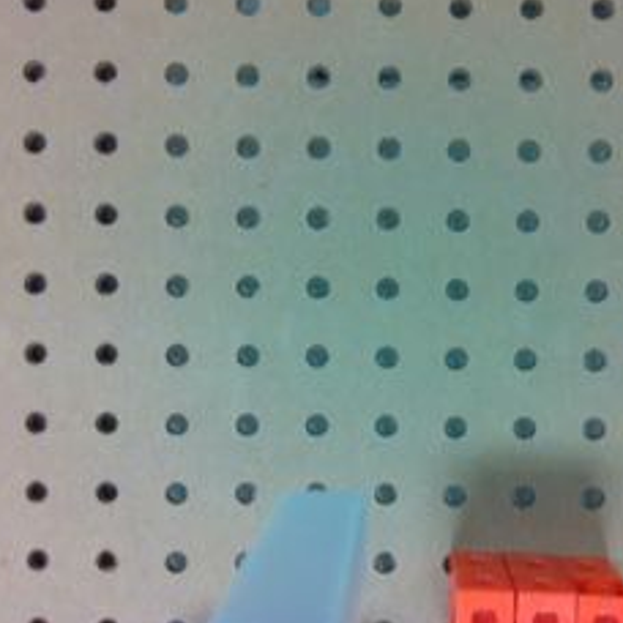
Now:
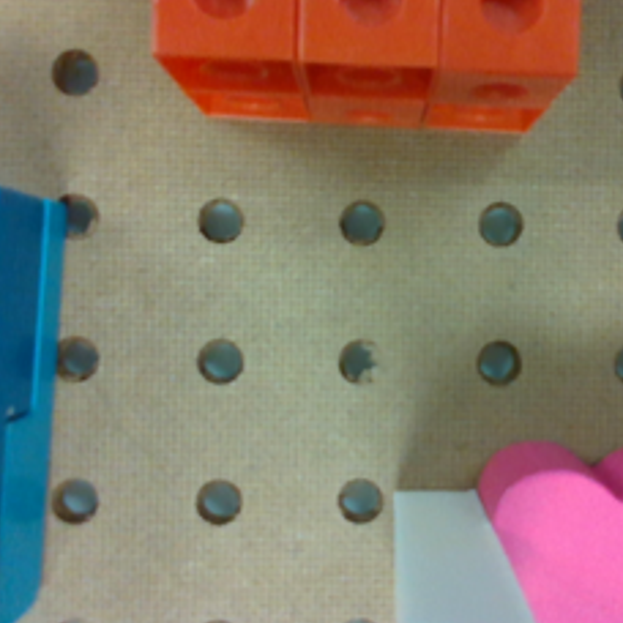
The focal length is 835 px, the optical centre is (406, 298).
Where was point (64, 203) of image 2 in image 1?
out of view
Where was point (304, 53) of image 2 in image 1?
out of view
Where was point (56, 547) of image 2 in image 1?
out of view
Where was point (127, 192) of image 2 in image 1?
out of view
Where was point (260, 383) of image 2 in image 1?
out of view
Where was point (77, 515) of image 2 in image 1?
out of view
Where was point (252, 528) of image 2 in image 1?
out of view
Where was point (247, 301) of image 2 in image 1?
out of view
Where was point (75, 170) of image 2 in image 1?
out of view
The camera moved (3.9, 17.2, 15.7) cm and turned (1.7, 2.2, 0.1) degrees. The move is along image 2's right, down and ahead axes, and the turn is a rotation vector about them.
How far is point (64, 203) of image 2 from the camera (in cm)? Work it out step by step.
Match in image 1: out of view, so can't triangulate
Depth: about 15.0 cm
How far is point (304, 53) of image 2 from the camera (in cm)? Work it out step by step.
Match in image 1: out of view, so can't triangulate
Depth: about 11.2 cm
